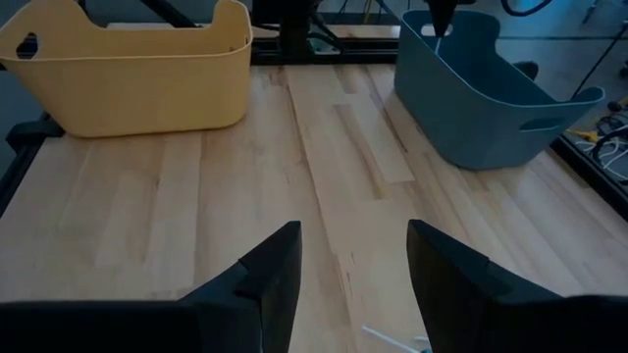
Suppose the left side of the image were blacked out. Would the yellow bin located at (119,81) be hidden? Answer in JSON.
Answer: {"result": "yes"}
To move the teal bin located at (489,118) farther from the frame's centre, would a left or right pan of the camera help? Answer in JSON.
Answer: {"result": "left"}
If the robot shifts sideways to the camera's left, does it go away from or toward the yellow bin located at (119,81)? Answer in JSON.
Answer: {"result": "toward"}
